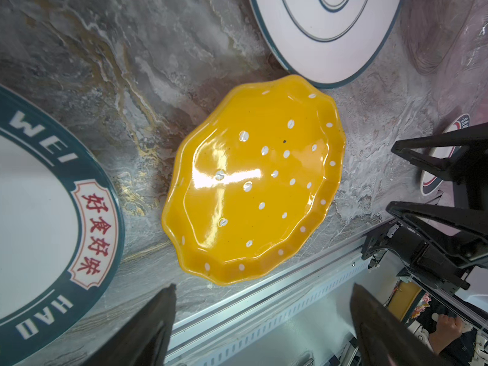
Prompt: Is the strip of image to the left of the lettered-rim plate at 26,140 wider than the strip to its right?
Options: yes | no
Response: no

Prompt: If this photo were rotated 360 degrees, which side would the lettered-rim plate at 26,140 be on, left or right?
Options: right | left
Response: left

